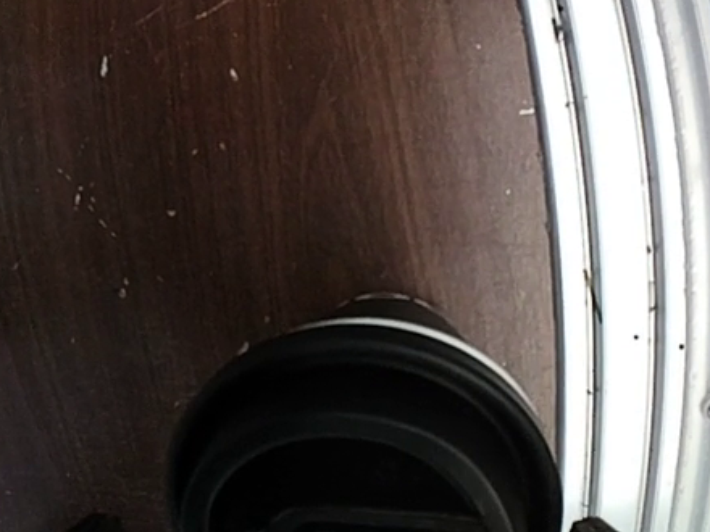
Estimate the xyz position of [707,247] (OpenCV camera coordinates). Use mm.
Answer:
(149, -8, 197)

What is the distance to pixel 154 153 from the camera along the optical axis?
8.66 inches

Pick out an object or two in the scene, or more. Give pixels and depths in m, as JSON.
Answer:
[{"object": "black lid", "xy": [365, 490], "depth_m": 0.093}, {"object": "metal rail", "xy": [647, 194], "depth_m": 0.199}]

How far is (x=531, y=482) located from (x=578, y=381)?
131 millimetres

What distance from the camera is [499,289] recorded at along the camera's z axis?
0.212m

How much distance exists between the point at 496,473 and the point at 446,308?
128 millimetres

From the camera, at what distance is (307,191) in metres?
0.215

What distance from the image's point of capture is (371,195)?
212mm

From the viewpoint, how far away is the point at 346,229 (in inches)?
8.47

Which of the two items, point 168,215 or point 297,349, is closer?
point 297,349

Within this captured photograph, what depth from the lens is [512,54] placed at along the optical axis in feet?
0.653

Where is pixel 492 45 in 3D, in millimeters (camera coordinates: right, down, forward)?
(55, -87, 200)

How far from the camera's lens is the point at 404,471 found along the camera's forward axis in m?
0.092

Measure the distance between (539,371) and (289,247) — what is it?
0.378 ft

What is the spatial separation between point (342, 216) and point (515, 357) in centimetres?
9.1

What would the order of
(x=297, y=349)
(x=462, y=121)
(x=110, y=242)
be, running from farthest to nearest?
(x=110, y=242) → (x=462, y=121) → (x=297, y=349)

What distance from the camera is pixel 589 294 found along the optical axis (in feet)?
0.680
